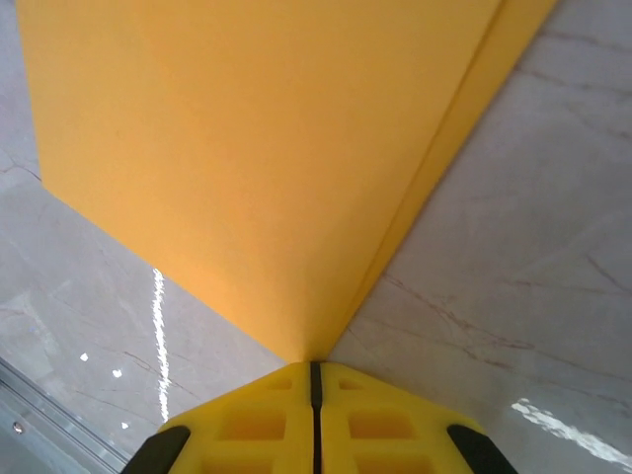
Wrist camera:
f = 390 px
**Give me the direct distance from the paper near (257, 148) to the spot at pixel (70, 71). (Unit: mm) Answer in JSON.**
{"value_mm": 50}

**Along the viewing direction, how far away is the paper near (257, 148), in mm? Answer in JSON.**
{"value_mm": 70}

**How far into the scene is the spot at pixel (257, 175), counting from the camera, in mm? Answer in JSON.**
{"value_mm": 73}

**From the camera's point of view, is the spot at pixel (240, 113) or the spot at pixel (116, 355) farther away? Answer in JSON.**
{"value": "spot at pixel (116, 355)"}

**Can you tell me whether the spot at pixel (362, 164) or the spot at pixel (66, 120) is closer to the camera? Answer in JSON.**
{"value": "spot at pixel (362, 164)"}

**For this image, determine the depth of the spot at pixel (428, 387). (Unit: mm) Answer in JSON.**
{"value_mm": 79}

